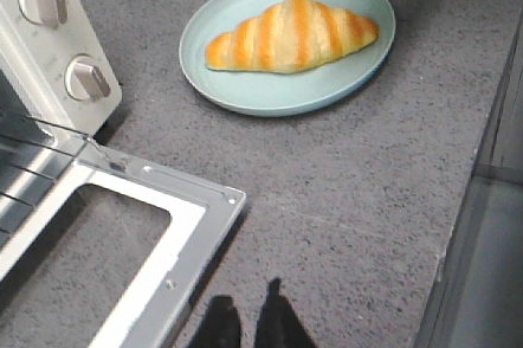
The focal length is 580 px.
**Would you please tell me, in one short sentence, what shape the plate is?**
The plate is round.

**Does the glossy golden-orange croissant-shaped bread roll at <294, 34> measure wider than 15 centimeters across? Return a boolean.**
False

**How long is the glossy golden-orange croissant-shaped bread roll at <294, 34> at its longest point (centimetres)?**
~14.3 centimeters

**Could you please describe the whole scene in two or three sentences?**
A speckled grey countertop holds a pale blue-green plate with a glossy golden-orange croissant-shaped roll on it. To the left is a white appliance with knobs, a wire rack and an open door with a window, which looks like a toaster oven. The dark tips of a gripper are visible at the bottom edge.

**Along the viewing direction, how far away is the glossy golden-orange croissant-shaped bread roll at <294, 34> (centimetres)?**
~50.6 centimeters

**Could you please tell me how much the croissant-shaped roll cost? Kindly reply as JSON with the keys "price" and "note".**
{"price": null, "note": "I'm sorry, but the price can't be determined from the photo."}

